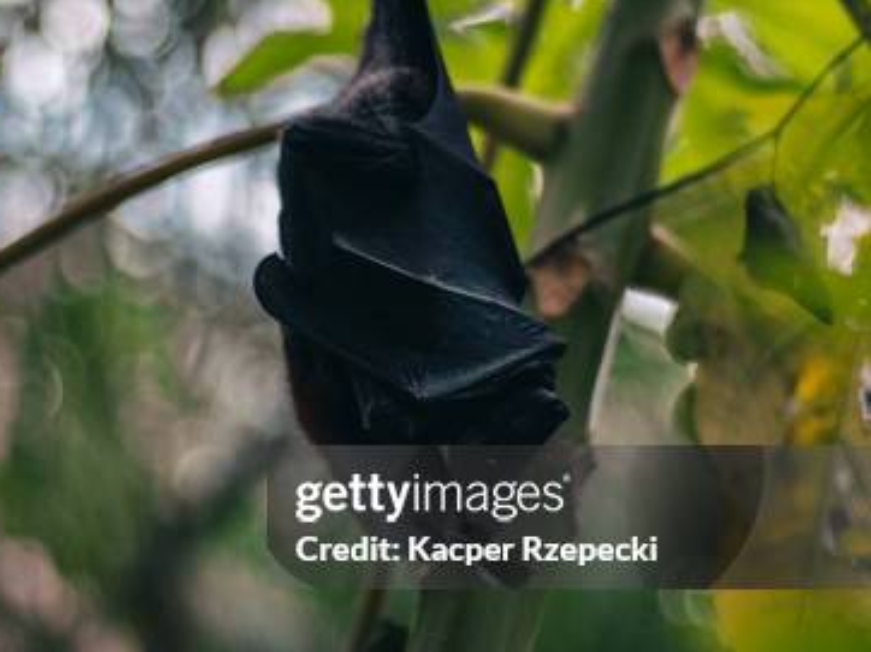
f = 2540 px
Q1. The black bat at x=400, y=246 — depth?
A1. It's roughly 838 mm from the lens.

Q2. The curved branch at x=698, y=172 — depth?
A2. It's roughly 838 mm from the lens.

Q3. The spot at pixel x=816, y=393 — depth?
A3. It's roughly 825 mm from the lens.

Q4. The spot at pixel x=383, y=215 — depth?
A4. It's roughly 853 mm from the lens.

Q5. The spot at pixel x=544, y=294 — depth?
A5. It's roughly 837 mm from the lens.

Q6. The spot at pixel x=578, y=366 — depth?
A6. It's roughly 836 mm from the lens.

